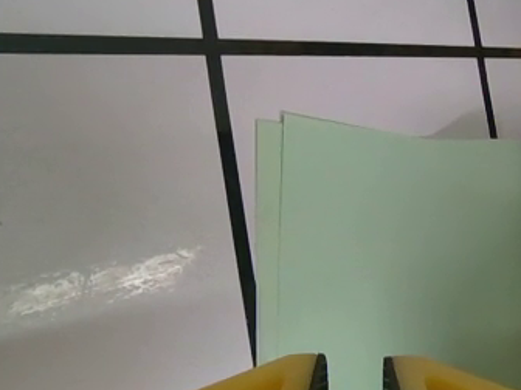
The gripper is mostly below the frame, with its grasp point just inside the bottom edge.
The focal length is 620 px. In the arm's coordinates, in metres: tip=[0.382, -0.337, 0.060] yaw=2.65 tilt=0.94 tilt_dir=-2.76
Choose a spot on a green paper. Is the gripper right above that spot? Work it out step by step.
Green paper: pixel (403, 232)
Where the gripper would land: (202, 355)
Gap right in the image ≈ 0.060 m
Gap up in the image ≈ 0.029 m
Image right, in the arm's axes = (cos(yaw), sin(yaw)) = (cos(2.65), sin(2.65)) = (-0.882, 0.472)
Image up, in the arm's axes = (-sin(yaw), cos(yaw)) = (-0.472, -0.882)
Move = gap right * image right + gap up * image up = 0.060 * (-0.882, 0.472) + 0.029 * (-0.472, -0.882) = (-0.067, 0.003) m
Goal = tip + move = (0.382, -0.337) + (-0.067, 0.003) = (0.315, -0.334) m
Length of the move = sqrt((-0.067)^2 + 0.003^2) = 0.067 m
Lined up (within 0.02 m)? 0.067 >= 0.02, so no
